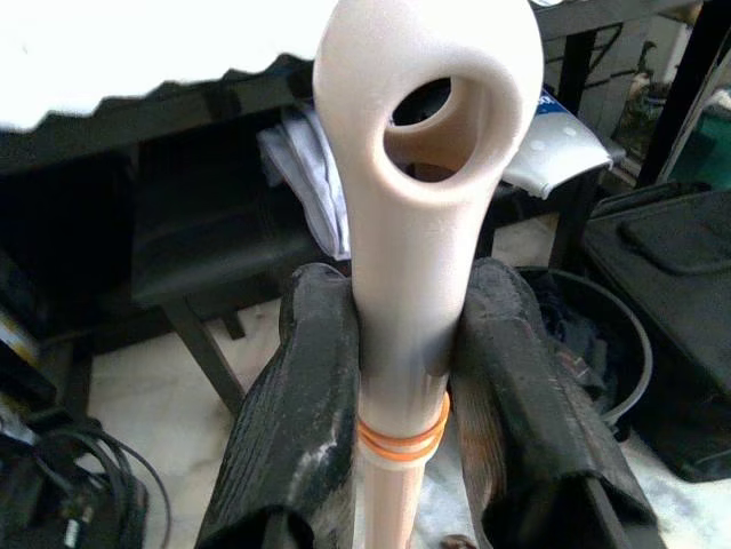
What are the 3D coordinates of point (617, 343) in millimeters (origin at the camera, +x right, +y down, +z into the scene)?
(341, 96, 637)

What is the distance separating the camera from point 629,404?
561 mm

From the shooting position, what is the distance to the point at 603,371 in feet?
2.01

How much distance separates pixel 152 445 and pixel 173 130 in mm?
650

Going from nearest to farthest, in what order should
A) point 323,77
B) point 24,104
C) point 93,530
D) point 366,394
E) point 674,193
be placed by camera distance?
point 323,77 < point 366,394 < point 24,104 < point 93,530 < point 674,193

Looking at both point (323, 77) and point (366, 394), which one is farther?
point (366, 394)

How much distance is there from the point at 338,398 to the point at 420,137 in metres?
0.04

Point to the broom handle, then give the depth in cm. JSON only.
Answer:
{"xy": [411, 262], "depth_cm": 7.0}

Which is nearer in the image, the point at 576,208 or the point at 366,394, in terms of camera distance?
the point at 366,394

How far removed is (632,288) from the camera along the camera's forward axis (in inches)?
29.42

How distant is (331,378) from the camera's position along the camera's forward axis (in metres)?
0.07

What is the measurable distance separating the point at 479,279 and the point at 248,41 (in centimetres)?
43.4

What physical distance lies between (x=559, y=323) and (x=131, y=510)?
2.246 ft

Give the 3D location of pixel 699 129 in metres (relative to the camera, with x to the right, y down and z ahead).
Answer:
(0.748, -0.327, 1.047)

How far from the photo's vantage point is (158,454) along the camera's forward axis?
86.0 cm

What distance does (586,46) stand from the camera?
0.99 metres

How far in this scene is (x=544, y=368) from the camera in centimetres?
6.5

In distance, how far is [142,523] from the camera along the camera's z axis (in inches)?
28.27
